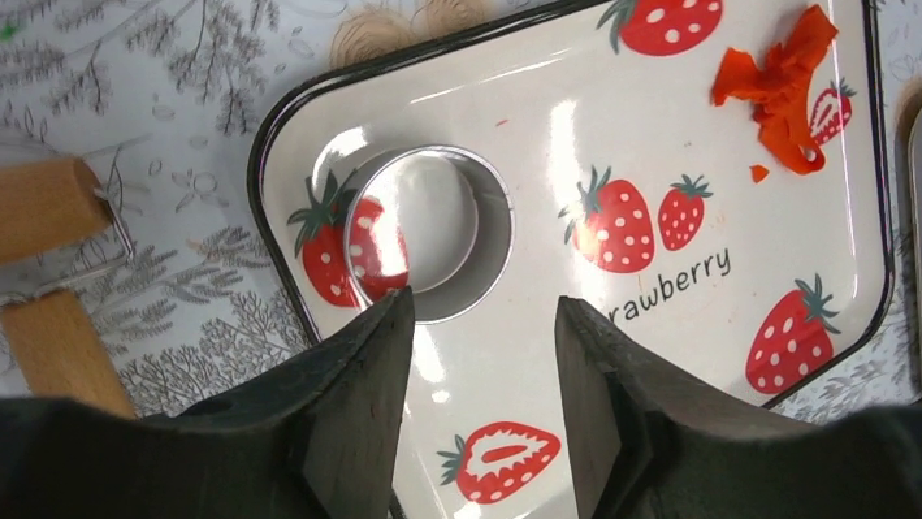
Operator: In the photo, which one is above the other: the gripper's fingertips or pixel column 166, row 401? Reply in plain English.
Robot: The gripper's fingertips appear above pixel column 166, row 401 in the photo.
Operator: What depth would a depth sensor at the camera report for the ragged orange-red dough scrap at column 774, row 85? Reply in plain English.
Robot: 11.9 inches or so.
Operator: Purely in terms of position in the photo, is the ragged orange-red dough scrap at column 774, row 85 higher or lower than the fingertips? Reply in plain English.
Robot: In the photo, the ragged orange-red dough scrap at column 774, row 85 appears higher than the fingertips.
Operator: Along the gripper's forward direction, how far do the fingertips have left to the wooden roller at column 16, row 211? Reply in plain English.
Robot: Estimated 1.4 inches.
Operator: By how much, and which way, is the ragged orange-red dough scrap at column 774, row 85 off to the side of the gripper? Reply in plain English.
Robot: Looks like 6.1 inches right.
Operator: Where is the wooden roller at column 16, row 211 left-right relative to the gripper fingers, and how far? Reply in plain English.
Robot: Something like 5.7 inches left.
